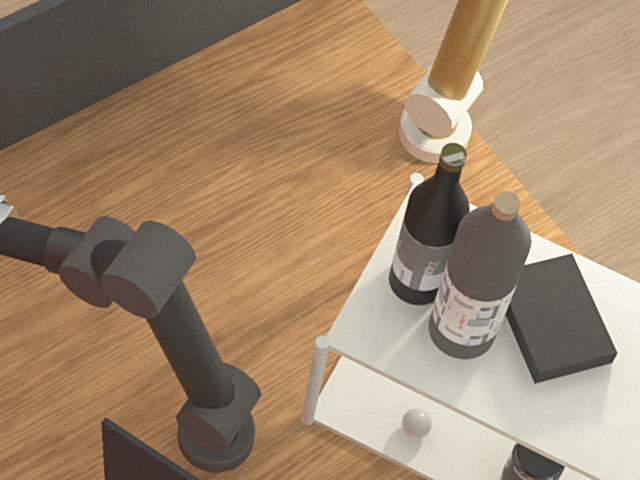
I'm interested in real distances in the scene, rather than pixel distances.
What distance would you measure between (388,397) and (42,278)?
0.527 m

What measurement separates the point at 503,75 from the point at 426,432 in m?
1.303

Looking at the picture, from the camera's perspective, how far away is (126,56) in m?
2.492

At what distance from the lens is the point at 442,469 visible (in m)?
2.270

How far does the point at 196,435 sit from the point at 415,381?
0.312 meters

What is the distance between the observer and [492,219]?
187.5cm

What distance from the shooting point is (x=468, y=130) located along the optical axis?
2.535 metres

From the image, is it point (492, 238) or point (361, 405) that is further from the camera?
point (361, 405)

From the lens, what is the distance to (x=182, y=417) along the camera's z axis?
7.089ft

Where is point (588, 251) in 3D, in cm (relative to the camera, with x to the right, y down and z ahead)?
(52.1, 2.2, 319.8)

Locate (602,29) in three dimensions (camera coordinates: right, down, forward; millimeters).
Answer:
(597, -445, 3482)

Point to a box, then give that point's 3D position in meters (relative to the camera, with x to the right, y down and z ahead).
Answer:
(558, 321), at (0.305, 0.104, 2.110)

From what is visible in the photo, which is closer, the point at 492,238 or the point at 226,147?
the point at 492,238

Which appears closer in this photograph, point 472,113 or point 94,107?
point 94,107

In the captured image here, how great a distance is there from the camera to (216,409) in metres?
2.140

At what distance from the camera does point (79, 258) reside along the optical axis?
2.074 meters

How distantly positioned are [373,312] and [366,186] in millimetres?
420

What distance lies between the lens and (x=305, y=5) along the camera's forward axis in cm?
267.5
